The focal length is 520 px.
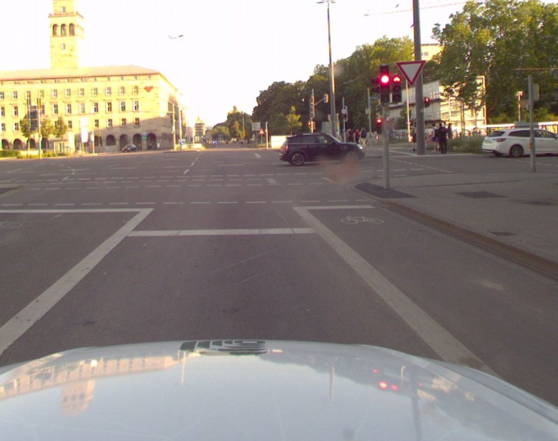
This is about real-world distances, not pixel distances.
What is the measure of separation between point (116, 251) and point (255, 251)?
2.03 metres

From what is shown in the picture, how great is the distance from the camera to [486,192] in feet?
46.5

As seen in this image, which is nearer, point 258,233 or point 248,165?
point 258,233

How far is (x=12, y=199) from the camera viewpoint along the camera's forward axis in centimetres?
1413

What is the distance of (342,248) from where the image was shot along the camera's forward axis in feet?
25.3

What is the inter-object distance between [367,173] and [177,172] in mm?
8624

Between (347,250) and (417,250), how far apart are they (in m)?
0.97

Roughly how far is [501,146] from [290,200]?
17.5m

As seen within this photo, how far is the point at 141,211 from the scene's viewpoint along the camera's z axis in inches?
456

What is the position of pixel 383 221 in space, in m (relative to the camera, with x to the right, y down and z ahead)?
(1.89, -0.03, 10.15)

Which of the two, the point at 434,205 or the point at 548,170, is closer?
the point at 434,205

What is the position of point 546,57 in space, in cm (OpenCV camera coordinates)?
(3853, -2372, 7874)

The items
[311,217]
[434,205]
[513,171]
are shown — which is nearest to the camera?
[311,217]

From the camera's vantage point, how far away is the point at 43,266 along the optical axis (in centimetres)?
654

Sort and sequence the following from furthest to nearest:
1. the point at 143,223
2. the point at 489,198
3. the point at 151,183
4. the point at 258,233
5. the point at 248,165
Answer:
the point at 248,165, the point at 151,183, the point at 489,198, the point at 143,223, the point at 258,233

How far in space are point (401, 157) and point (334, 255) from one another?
76.4ft

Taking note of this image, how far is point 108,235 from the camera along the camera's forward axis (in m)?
8.82

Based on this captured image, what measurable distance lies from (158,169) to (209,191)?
10.9m

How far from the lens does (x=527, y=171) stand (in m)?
19.9

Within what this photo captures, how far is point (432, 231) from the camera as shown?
9.01 metres

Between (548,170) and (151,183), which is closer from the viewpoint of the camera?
(151,183)

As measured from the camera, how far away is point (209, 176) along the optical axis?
21.0 meters

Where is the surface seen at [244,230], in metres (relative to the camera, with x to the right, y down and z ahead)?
(-0.65, 0.15, 9.24)
